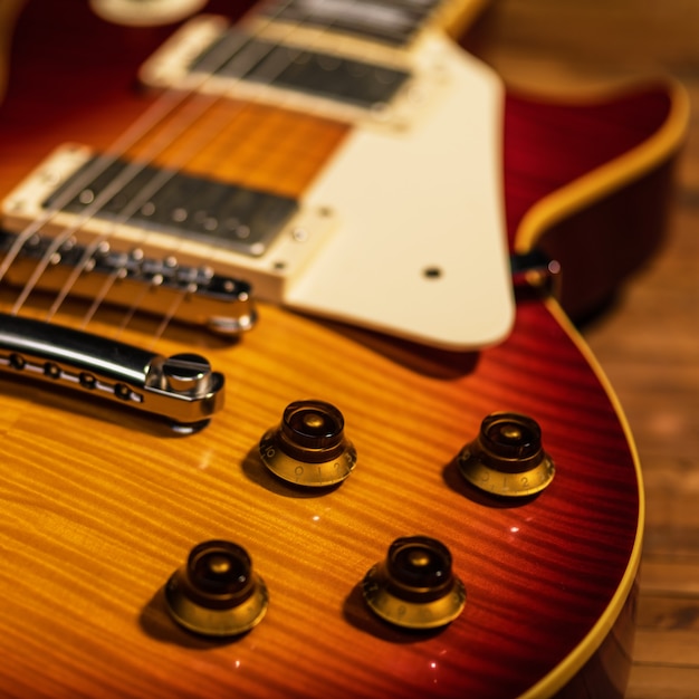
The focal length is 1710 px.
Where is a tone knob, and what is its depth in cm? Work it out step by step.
Location: (217, 591)
Endpoints: (166, 584), (267, 597)
Span in the image = sqrt((267 - 166)^2 + (597 - 584)^2) = 102 px
Physical span ≈ 2.6 cm
Depth = focal length * physical span / span in the image = 1710 * 2.6 / 102 = 43.6 cm
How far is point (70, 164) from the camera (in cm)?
57.3
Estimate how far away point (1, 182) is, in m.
0.57
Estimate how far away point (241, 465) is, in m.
0.48
